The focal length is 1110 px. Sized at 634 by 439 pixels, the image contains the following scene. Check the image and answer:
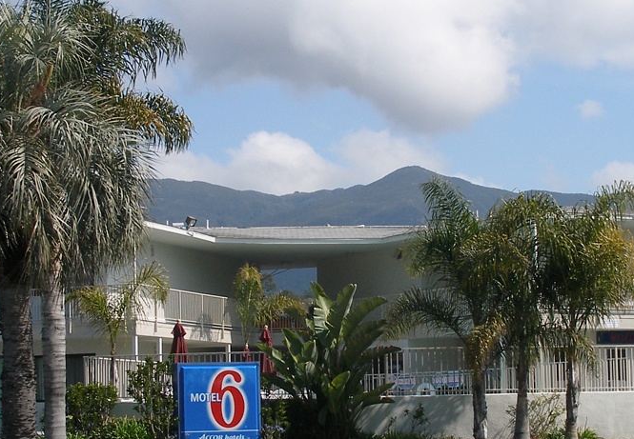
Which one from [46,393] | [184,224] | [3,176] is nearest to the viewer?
[3,176]

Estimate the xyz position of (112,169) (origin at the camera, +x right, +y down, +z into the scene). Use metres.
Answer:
(-3.02, -0.73, 16.39)

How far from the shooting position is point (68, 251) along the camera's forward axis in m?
16.1

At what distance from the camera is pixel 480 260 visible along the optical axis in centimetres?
2067

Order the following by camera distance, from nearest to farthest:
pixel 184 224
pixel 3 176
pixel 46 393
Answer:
pixel 3 176, pixel 46 393, pixel 184 224

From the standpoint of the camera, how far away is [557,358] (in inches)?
866

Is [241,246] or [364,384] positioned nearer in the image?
[364,384]

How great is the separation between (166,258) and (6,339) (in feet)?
54.2

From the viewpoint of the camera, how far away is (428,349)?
22111 mm

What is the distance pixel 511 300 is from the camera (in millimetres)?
21027

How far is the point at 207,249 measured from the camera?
117ft

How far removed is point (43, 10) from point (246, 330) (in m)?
14.2

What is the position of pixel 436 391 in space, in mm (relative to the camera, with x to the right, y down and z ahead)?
(2376, 3441, 22041)

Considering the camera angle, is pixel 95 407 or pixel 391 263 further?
pixel 391 263

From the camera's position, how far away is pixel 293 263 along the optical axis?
38.9 metres

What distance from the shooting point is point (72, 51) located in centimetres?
1725

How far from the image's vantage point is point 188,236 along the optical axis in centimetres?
3232

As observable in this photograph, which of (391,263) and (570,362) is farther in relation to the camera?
(391,263)

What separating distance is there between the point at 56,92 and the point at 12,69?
0.83 metres

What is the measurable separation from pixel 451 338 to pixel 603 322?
3239mm

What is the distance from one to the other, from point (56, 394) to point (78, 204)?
219 inches

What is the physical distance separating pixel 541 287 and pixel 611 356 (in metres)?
3.64

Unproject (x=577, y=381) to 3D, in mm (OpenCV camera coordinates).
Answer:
(5189, 3232, 22094)
